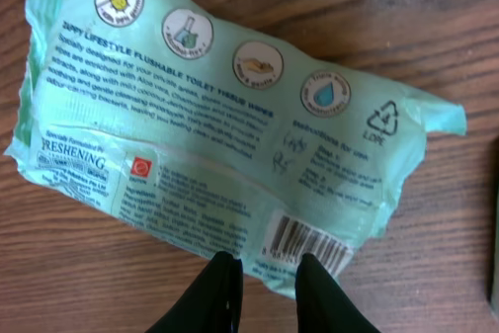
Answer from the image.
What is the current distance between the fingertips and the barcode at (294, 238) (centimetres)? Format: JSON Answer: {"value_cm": 1.7}
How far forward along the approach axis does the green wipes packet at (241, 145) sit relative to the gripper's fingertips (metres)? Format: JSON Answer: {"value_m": 0.019}
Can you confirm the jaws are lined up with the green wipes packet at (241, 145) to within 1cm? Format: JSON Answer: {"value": false}
